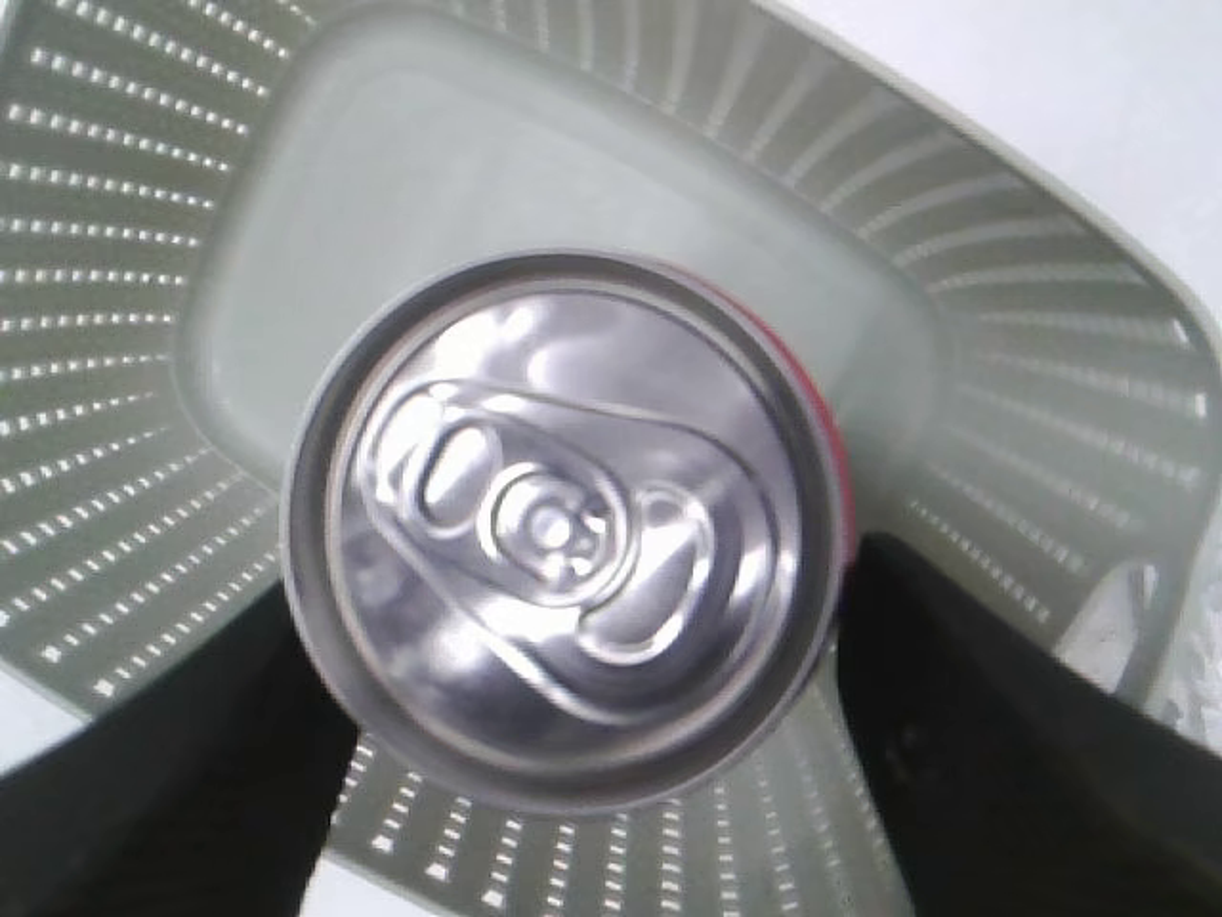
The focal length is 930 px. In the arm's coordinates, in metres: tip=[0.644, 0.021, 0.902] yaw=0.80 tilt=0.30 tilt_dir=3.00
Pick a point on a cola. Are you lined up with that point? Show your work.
Cola: at (564, 535)
Spot straight below the gripper: (606, 620)
Error right in the image ≈ 0.000 m
Error up in the image ≈ 0.018 m
Image right, in the arm's axes = (cos(yaw), sin(yaw)) = (cos(0.80), sin(0.80)) = (0.697, 0.717)
Image up, in the arm's axes = (-sin(yaw), cos(yaw)) = (-0.717, 0.697)
Move = error right × image right + error up × image up = 0.000 × (0.697, 0.717) + 0.018 × (-0.717, 0.697) = (-0.013, 0.013) m
Target = tip + move = (0.644, 0.021) + (-0.013, 0.013) = (0.631, 0.034) m
Distance to move = √((-0.013)² + 0.013²) = 0.018 m
Lined up (within 0.02 m)? 0.018 < 0.02, so yes
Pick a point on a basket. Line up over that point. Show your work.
Basket: at (993, 383)
Spot straight below the gripper: (606, 620)
Error right in the image ≈ 0.068 m
Error up in the image ≈ 0.019 m
Image right, in the arm's axes = (cos(yaw), sin(yaw)) = (cos(0.80), sin(0.80)) = (0.697, 0.717)
Image up, in the arm's axes = (-sin(yaw), cos(yaw)) = (-0.717, 0.697)
Move = error right × image right + error up × image up = 0.068 × (0.697, 0.717) + 0.019 × (-0.717, 0.697) = (0.034, 0.062) m
Target = tip + move = (0.644, 0.021) + (0.034, 0.062) = (0.678, 0.083) m
Distance to move = √(0.034² + 0.062²) = 0.071 m
Lined up before the move (within 0.02 m)? 0.071 ≥ 0.02, so no
